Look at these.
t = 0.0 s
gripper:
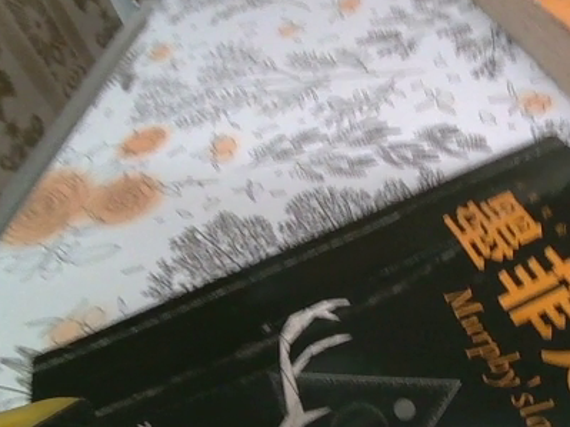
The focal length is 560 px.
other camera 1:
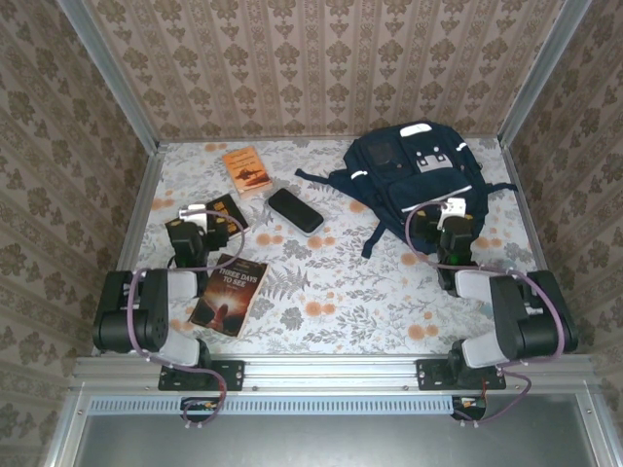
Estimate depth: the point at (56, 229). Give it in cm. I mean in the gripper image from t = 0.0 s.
26.3 cm
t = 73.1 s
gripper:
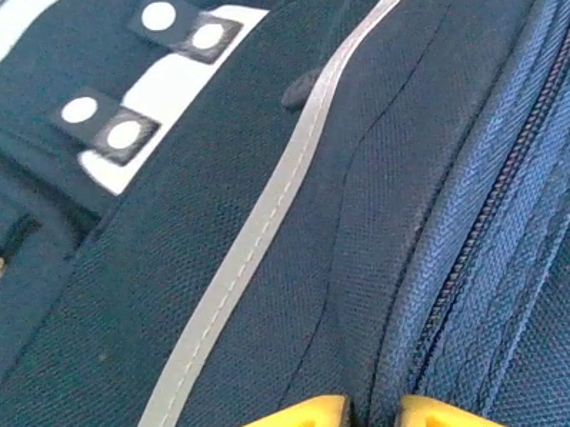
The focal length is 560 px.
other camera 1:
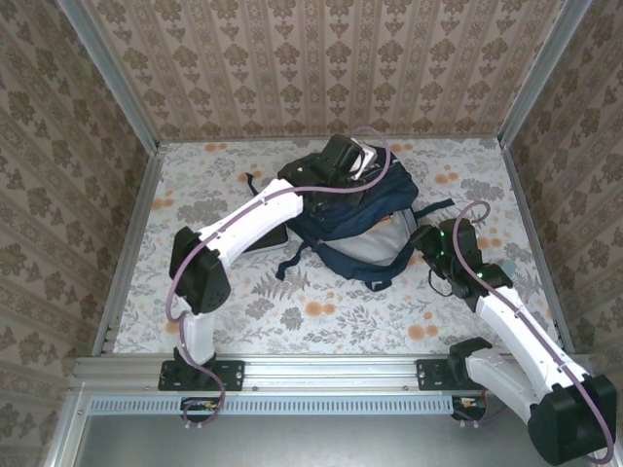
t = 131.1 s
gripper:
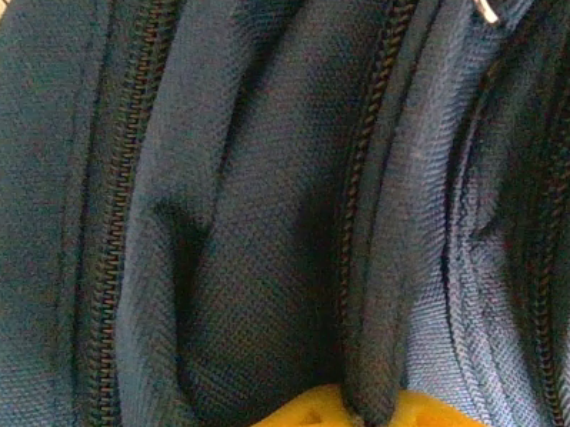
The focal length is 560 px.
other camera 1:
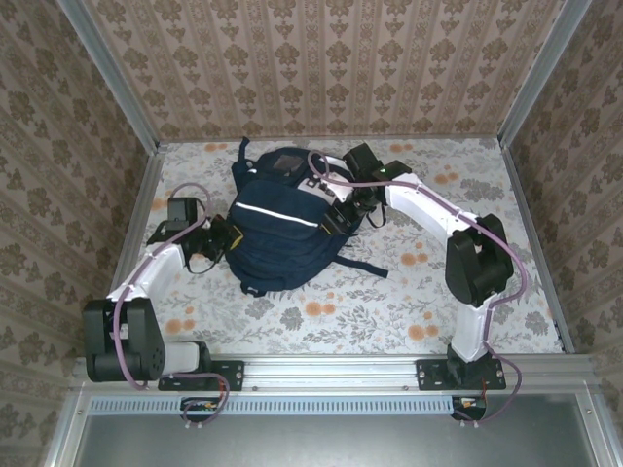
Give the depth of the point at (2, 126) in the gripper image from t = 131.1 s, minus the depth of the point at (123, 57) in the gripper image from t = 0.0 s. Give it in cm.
-23.4 cm
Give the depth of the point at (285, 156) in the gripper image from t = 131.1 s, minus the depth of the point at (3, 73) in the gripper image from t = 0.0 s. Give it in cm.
-27.9 cm
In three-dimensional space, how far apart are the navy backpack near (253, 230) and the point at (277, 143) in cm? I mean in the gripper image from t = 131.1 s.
1.5 cm
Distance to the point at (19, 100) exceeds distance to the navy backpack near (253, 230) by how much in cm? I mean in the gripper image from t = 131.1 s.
2.1 cm
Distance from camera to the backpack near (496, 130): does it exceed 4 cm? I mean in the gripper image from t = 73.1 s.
yes
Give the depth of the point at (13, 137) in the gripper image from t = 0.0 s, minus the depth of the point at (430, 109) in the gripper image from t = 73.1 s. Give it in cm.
27.5 cm
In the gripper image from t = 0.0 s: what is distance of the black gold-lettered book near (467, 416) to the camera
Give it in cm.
14.7 cm
